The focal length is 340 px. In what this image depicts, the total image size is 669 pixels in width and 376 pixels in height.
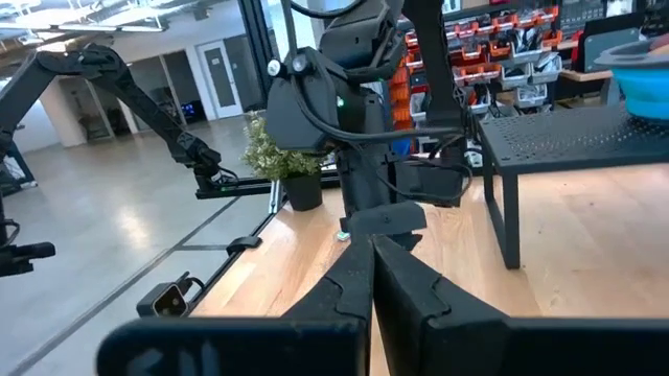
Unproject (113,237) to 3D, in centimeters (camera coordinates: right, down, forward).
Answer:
(-200.4, 43.6, 300.9)

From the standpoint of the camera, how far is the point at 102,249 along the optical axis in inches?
110.56

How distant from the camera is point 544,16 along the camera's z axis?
6.260 feet

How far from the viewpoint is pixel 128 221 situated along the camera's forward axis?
3308mm

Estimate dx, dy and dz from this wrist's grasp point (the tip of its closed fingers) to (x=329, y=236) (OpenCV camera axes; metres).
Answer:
(-0.021, 0.061, 0.462)

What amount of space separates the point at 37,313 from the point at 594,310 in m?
2.806

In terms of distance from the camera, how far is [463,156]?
26.89 inches

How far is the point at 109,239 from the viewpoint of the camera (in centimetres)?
297.3

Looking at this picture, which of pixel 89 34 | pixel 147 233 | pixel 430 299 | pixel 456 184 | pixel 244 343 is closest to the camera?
pixel 244 343

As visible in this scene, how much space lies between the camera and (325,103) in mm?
247

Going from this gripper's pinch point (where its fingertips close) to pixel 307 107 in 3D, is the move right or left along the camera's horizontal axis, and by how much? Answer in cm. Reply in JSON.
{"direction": "left", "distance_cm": 3.1}

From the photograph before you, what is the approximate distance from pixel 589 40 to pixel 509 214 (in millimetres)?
2068

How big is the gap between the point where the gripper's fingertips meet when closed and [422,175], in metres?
0.227

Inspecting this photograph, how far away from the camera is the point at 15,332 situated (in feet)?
6.336

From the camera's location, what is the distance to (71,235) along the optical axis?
3228mm

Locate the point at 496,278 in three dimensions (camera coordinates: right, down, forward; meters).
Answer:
(0.190, 0.106, 0.399)

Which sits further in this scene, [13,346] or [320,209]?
[13,346]

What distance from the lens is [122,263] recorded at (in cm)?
249.7

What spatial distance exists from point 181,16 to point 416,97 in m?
3.800

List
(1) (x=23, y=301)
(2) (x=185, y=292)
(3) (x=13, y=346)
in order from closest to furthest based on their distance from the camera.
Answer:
(2) (x=185, y=292) → (3) (x=13, y=346) → (1) (x=23, y=301)

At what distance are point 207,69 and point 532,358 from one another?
5.354m

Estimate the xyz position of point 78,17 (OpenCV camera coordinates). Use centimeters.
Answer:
(-326.7, -218.8, 423.7)

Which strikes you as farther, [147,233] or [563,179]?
[147,233]

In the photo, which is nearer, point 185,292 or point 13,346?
point 185,292

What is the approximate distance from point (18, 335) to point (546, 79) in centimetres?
338.1

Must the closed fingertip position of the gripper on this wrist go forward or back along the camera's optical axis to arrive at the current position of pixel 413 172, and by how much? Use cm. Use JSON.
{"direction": "forward", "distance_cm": 21.0}

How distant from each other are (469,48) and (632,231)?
6.407ft
